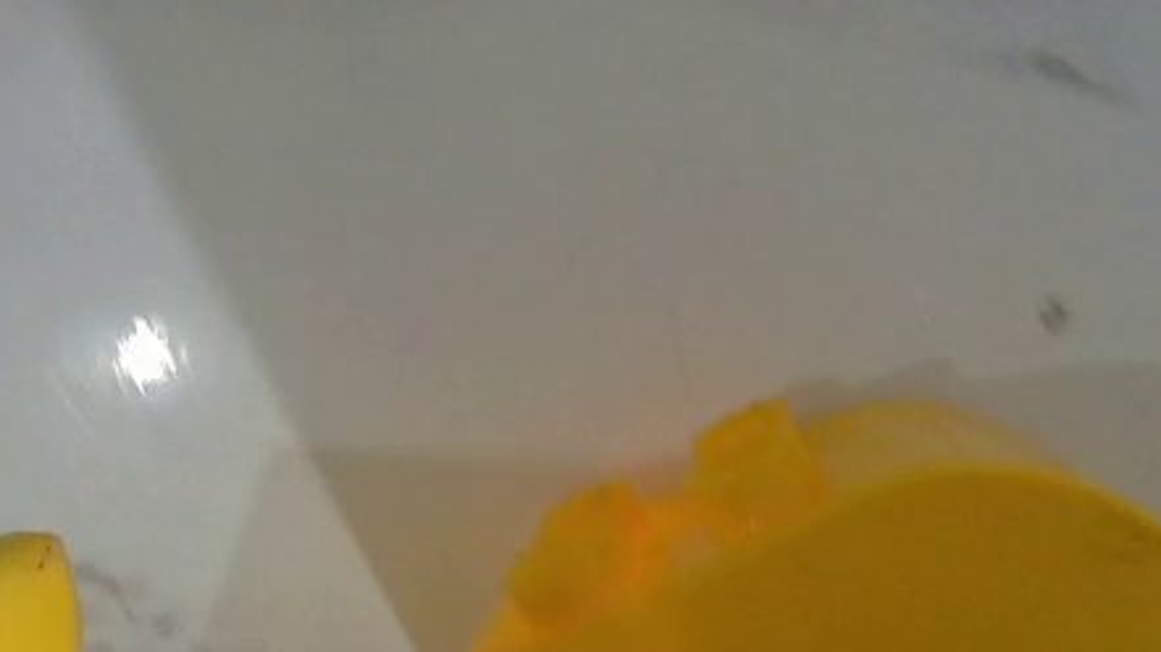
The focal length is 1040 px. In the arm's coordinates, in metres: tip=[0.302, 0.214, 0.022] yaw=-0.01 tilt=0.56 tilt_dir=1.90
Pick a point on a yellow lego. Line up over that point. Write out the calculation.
Yellow lego: at (652, 537)
Where the gripper would land: (520, 597)
Error right in the image ≈ 0.012 m
Error up in the image ≈ 0.006 m
Image right, in the arm's axes = (cos(yaw), sin(yaw)) = (cos(-0.01), sin(-0.01)) = (1.000, -0.010)
Image up, in the arm's axes = (-sin(yaw), cos(yaw)) = (0.010, 1.000)
Move = error right × image right + error up × image up = 0.012 × (1.000, -0.010) + 0.006 × (0.010, 1.000) = (0.012, 0.006) m
Goal = tip + move = (0.302, 0.214) + (0.012, 0.006) = (0.314, 0.220) m
Length of the move = √(0.012² + 0.006²) = 0.013 m
Lined up before the move (within 0.02 m)? 0.013 < 0.02, so yes
